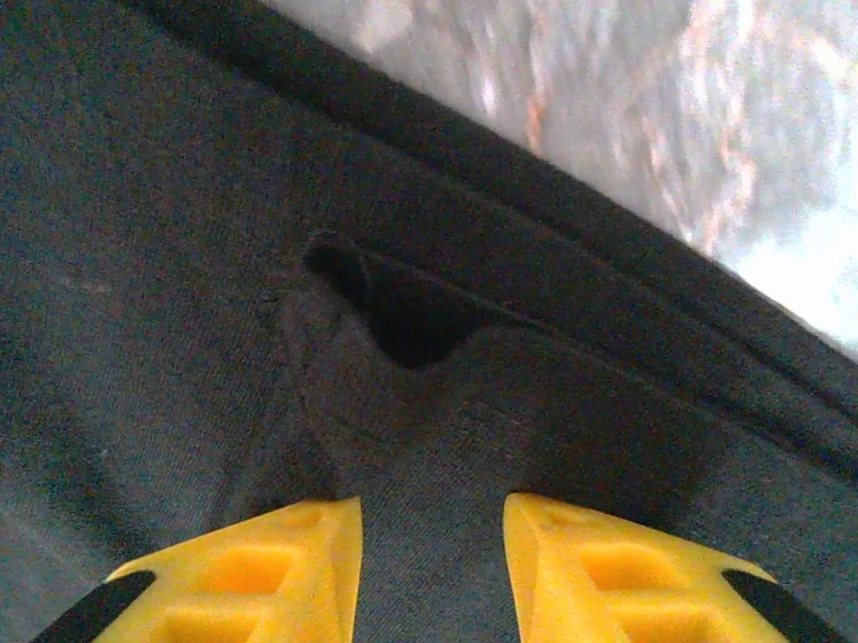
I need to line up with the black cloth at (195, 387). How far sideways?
4.0 cm left
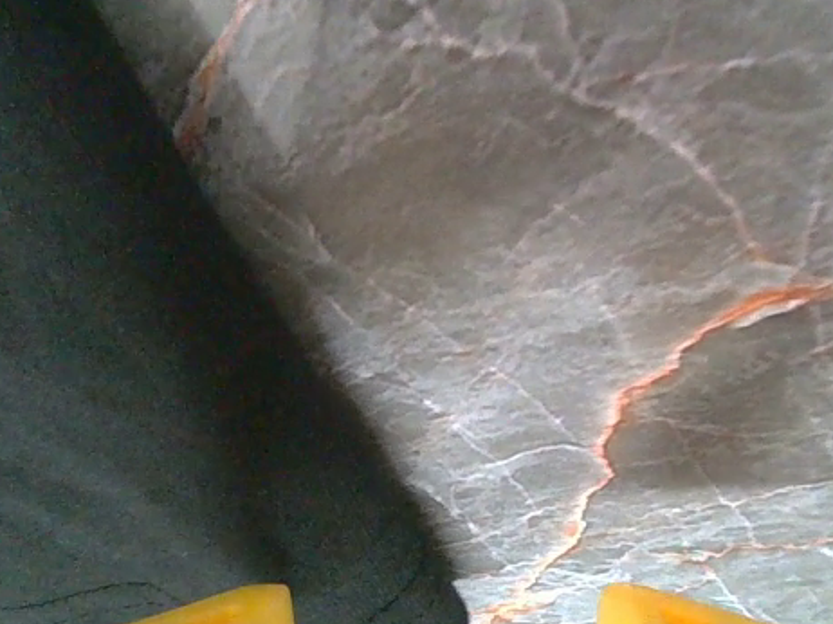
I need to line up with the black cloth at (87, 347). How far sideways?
3.9 cm left
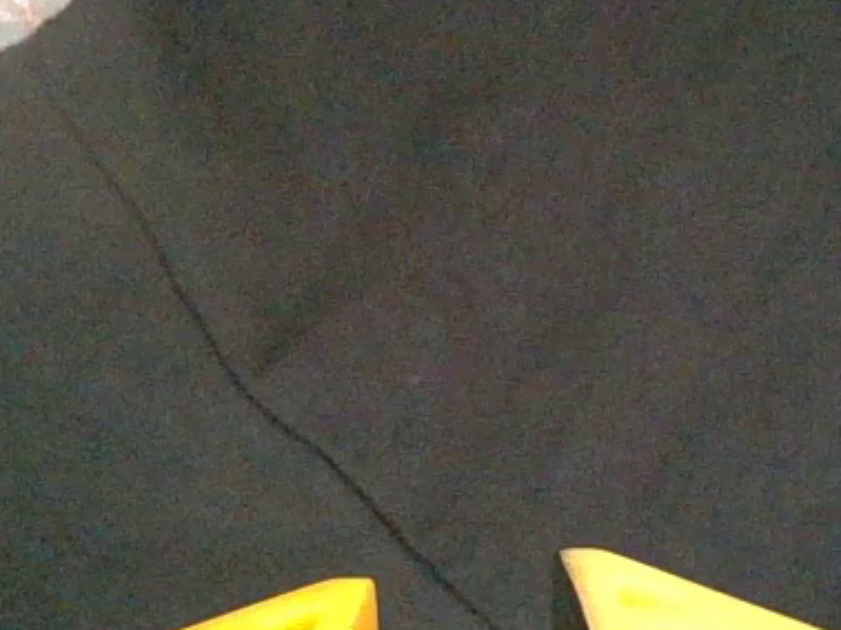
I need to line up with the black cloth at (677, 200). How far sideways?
3.7 cm right
